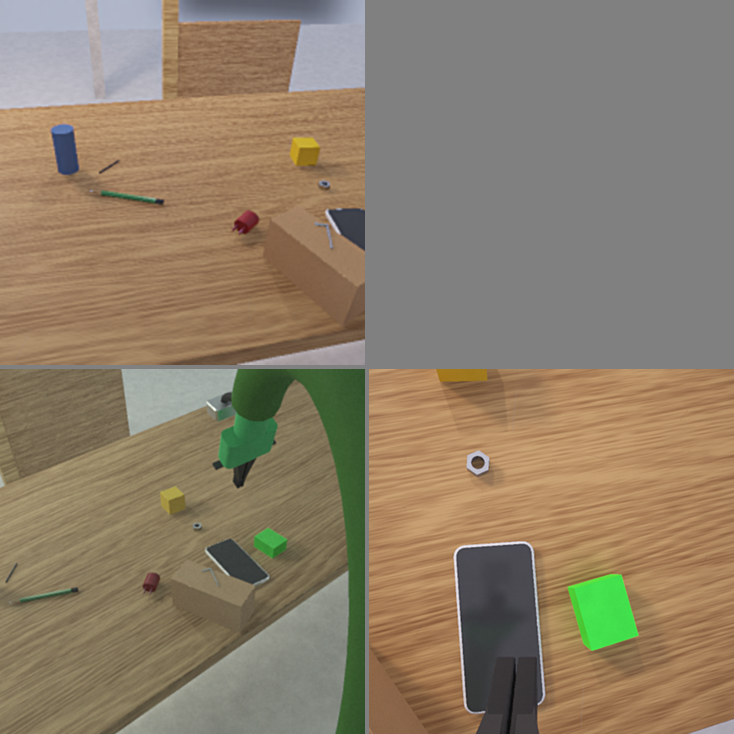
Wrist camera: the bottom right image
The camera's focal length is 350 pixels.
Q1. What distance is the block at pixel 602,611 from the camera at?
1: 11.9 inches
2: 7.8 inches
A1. 1

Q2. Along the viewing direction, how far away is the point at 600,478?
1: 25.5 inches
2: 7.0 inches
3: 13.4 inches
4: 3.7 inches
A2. 3

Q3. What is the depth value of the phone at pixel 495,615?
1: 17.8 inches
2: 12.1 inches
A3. 2

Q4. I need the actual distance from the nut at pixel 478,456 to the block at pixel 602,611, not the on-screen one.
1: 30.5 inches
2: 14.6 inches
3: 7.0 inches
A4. 3

